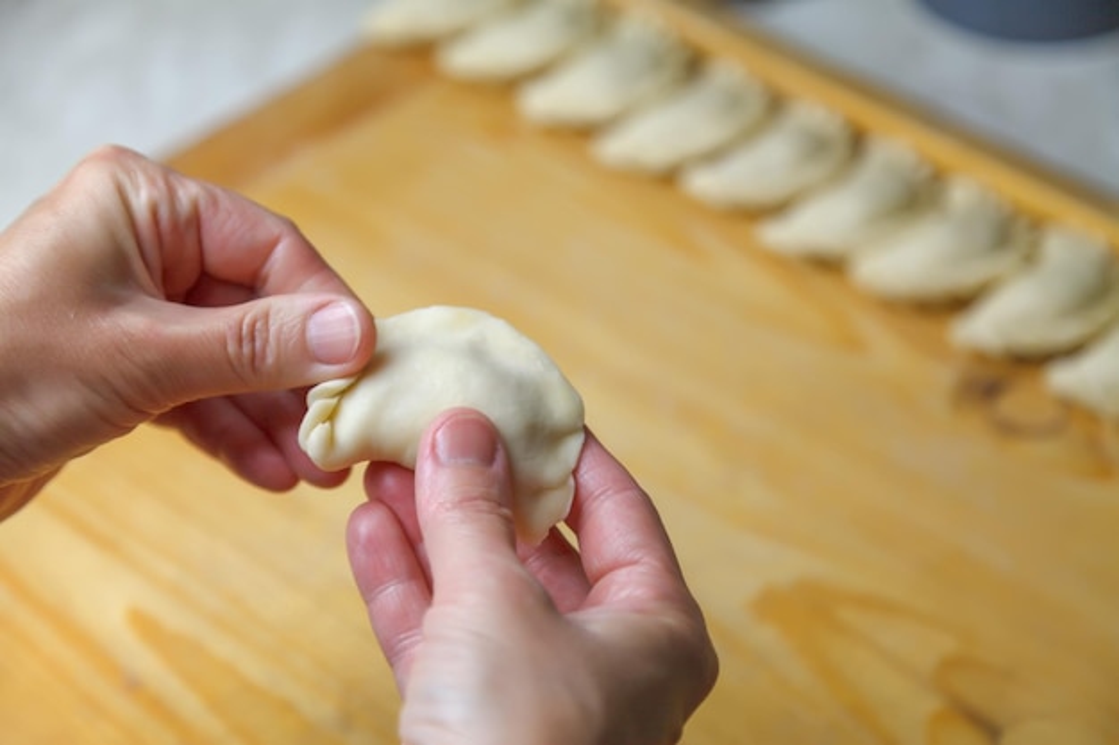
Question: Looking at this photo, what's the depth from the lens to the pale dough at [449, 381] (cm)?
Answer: 49.8cm

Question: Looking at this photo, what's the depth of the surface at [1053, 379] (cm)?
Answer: 63.4cm

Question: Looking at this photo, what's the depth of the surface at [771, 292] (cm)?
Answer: 67.1cm

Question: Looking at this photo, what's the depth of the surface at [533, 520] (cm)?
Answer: 49.2cm

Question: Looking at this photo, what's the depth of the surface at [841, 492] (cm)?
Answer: 60.9cm

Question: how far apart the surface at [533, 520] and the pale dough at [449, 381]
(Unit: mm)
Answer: 42mm

